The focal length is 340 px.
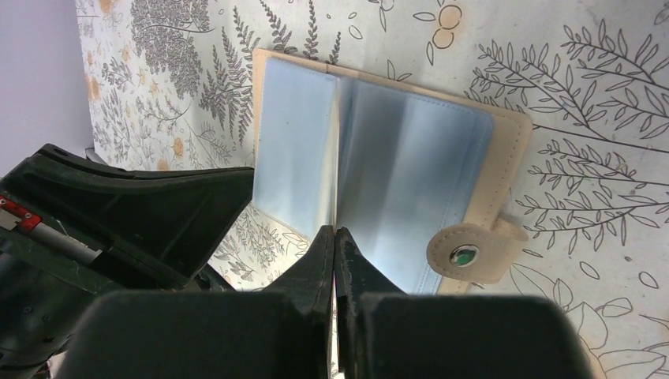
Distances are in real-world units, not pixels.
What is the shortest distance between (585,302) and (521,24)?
4.06 inches

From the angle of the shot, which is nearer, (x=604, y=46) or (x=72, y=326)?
(x=604, y=46)

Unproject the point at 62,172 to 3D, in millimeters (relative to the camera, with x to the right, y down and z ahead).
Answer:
(-135, -10, 165)

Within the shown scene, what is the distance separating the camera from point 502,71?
12.6 cm

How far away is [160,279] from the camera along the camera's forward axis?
0.193 meters

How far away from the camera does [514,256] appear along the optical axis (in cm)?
13.2

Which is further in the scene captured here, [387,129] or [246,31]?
[246,31]

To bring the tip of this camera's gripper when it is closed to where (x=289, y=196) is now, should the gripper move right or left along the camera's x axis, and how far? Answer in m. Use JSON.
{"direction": "left", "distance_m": 0.029}

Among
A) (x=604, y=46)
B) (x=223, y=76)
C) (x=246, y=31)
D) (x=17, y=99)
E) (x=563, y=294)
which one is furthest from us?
(x=17, y=99)

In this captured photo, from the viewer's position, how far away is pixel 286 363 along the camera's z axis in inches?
1.47

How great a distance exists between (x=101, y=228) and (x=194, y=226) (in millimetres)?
49

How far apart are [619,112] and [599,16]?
1.20 inches

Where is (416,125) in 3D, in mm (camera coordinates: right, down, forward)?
(35, -30, 149)

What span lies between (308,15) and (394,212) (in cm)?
11.5

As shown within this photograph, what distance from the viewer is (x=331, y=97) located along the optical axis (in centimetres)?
17.2

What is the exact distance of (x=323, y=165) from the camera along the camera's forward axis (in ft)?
0.613

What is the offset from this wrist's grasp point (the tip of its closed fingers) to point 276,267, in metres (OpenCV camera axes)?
(-0.045, 0.036, 0.104)

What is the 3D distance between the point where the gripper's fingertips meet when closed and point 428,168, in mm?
50

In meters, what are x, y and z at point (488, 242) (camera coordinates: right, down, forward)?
(0.055, 0.018, 0.125)

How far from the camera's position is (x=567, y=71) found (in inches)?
4.46

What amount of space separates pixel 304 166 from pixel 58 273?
13.0 cm

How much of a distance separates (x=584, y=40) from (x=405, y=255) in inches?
4.32

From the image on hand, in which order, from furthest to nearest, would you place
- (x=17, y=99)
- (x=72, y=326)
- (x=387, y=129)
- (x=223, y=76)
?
(x=17, y=99)
(x=223, y=76)
(x=72, y=326)
(x=387, y=129)

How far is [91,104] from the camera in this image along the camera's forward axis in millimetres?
493

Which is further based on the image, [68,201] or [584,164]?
[68,201]

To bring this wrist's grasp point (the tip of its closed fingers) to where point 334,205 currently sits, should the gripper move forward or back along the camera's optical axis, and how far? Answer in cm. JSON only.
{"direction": "forward", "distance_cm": 4.0}

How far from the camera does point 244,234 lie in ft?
0.899
